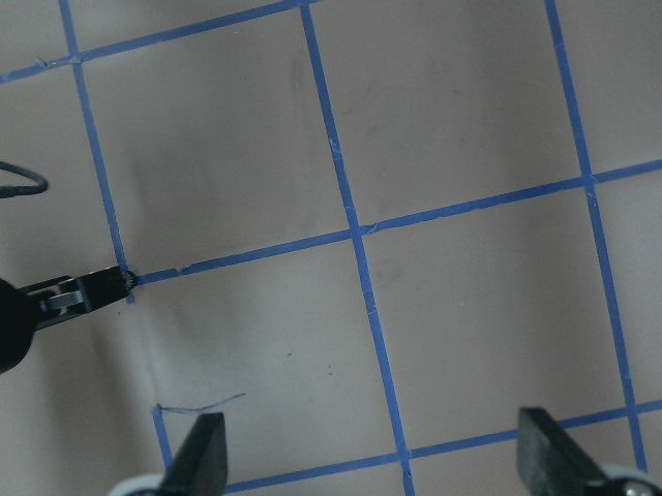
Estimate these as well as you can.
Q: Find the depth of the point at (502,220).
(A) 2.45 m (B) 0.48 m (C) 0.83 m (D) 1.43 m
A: B
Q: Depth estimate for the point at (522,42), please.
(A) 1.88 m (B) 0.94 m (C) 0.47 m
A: C
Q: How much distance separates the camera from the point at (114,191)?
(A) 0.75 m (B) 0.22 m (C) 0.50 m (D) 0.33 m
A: C
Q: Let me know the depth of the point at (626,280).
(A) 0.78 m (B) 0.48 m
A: B
